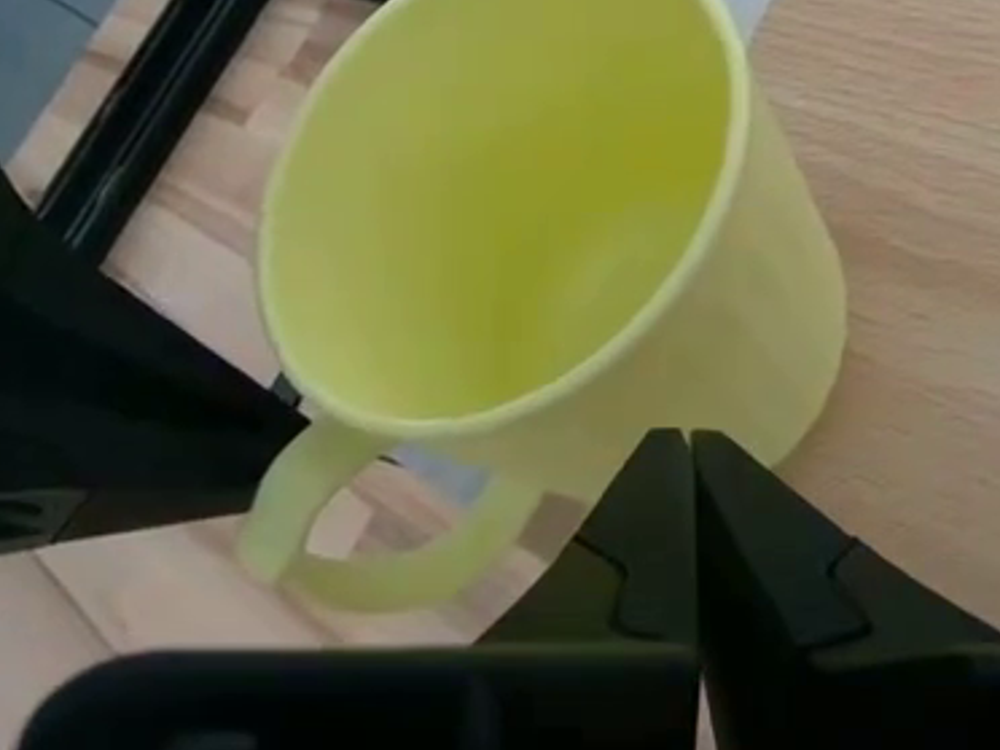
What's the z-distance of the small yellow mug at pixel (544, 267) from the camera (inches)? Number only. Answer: 7.8
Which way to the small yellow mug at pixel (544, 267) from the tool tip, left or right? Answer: left
